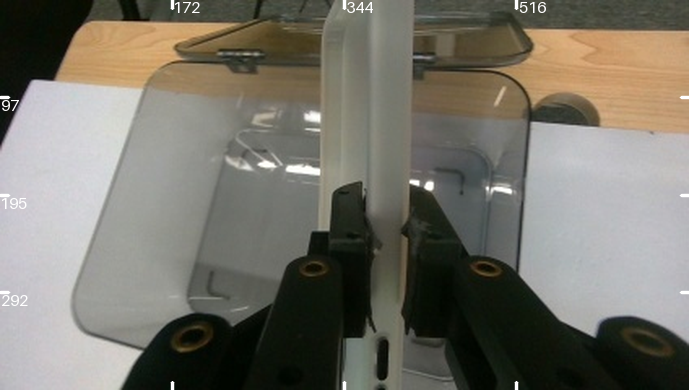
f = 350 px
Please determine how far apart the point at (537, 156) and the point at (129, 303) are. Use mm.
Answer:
That's roughly 299mm.
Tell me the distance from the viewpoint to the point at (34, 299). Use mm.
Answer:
It's roughly 324mm from the lens.
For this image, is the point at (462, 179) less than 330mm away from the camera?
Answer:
Yes.
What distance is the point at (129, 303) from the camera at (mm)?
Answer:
The depth is 228mm.
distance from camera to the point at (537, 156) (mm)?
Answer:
257mm, roughly.
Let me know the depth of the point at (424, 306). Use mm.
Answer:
The depth is 79mm.
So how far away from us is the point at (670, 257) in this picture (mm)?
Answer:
223mm.
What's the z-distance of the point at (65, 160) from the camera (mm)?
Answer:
Estimated at 360mm.
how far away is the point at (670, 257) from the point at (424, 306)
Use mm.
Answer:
About 238mm.
